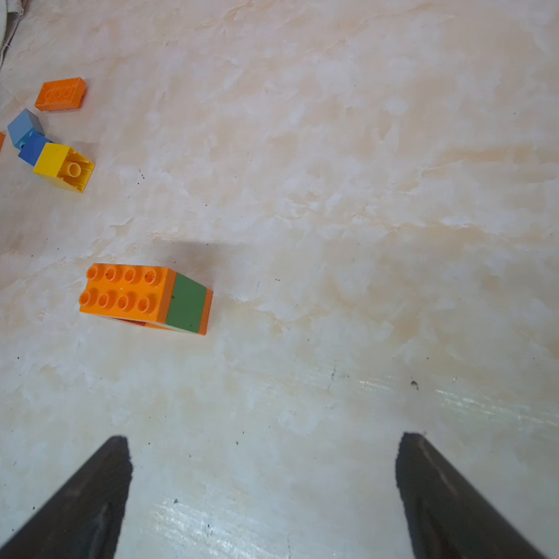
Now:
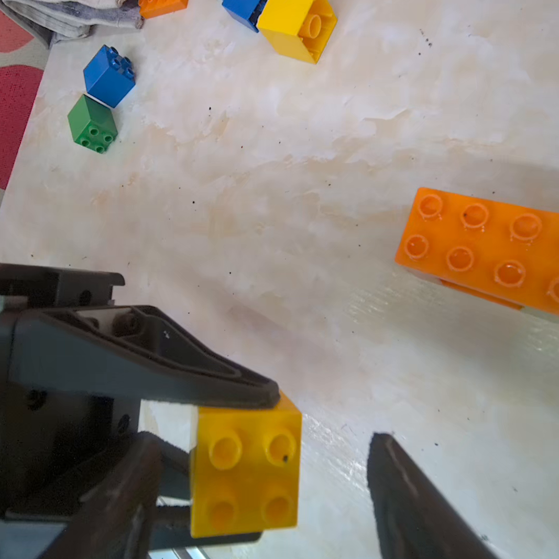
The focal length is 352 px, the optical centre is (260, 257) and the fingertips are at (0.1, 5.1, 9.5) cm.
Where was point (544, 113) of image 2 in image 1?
[195, 212]
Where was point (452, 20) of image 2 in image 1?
[154, 163]
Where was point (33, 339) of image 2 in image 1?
out of view
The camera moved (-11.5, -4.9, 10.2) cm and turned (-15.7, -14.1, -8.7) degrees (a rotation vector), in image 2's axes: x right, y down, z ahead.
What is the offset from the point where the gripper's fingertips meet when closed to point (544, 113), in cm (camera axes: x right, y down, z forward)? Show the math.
Match in image 1: (195, 212)
Lens distortion: small
Without the rotation = (195, 212) rotated by (15.7, 14.1, 8.7) degrees = (297, 105)
Shift in x = 297 − 544 = -247 px
Pixels from centre = 297 − 260 = 37 px
Depth = (focal length × move right − pixels from centre × move ahead) ÷ shift = (352 × (-11.5) − 37 × 10.2) ÷ (-247) = (-4048 − 377.4) ÷ (-247) = -4425.4 ÷ (-247) = 17.9 cm
Right of the camera ≈ 14.5 cm
Down from the camera ≈ -6.8 cm
From the fingertips = (right, down, depth) − fingertips = (14.5, -6.8, 17.9) − (0.1, 5.1, 9.5) = (14.4, -11.9, 8.4) cm
Is that point where the fingertips would close? no
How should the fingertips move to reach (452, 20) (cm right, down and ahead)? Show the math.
Match in image 1: (154, 163)
Lens distortion: small
Without the rotation = (154, 163) rotated by (15.7, 14.1, 8.7) degrees = (261, 45)
Shift in x = 261 − 452 = -191 px
Pixels from centre = 261 − 260 = 1 px
Depth = (focal length × move right − pixels from centre × move ahead) ÷ shift = (352 × (-11.5) − 1 × 10.2) ÷ (-191) = (-4048 − 10.2) ÷ (-191) = -4058.2 ÷ (-191) = 21.2 cm
Right of the camera ≈ 11.6 cm
Down from the camera ≈ -13.3 cm
From the fingertips = (right, down, depth) − fingertips = (11.6, -13.3, 21.2) − (0.1, 5.1, 9.5) = (11.5, -18.4, 11.7) cm
Is that point where the fingertips would close? no
